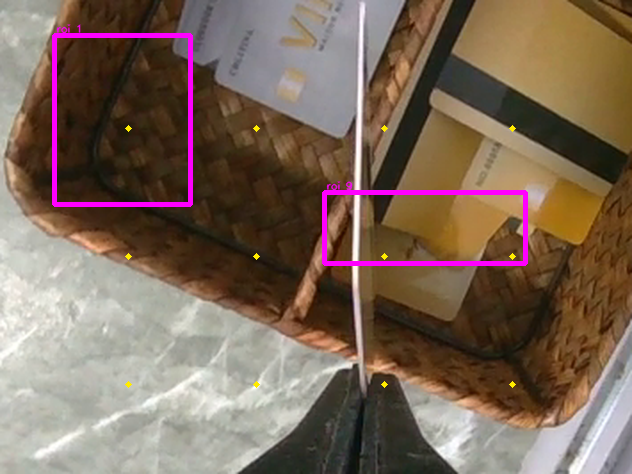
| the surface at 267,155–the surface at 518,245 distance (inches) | 4.1 |
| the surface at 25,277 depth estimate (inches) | 12.7 |
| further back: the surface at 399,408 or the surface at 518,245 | surface at 518,245 |
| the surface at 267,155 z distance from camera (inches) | 12.1 |
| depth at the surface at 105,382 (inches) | 12.9 |
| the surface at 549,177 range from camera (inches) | 11.6 |
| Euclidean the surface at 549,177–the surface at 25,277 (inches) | 8.3 |
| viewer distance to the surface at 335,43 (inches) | 11.7 |
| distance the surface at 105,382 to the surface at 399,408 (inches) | 9.2 |
